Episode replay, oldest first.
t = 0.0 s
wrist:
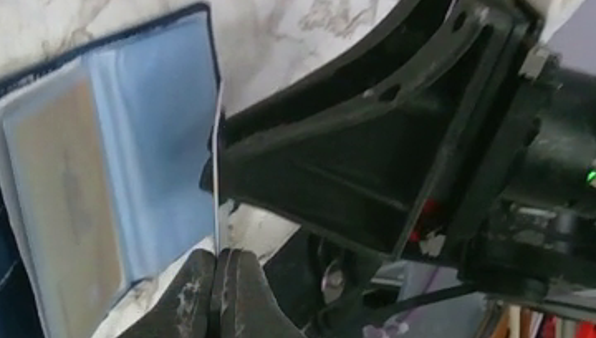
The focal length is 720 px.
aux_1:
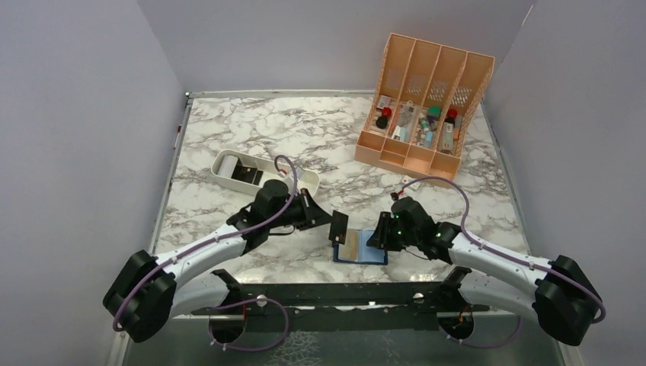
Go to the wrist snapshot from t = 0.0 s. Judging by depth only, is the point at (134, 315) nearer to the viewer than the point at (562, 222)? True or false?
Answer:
true
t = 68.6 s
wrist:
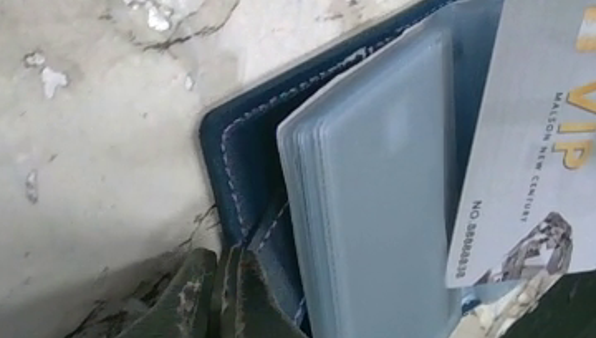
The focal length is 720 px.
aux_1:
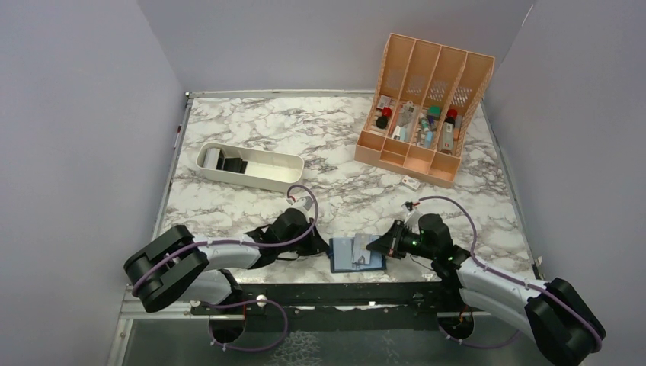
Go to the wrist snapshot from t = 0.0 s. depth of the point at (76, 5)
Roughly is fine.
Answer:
Approximately 26 cm.
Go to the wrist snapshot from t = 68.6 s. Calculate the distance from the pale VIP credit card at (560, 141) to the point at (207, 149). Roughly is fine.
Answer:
Estimated: 10 cm.
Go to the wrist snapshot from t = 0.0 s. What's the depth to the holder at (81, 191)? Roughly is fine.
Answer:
I'd say 25 cm.
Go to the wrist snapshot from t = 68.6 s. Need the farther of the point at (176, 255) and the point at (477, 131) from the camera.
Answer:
It's the point at (477, 131).
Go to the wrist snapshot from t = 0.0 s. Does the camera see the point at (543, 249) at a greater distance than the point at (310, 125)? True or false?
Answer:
true
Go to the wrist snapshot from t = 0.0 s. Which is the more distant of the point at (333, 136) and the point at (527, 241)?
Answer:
The point at (527, 241), by depth.
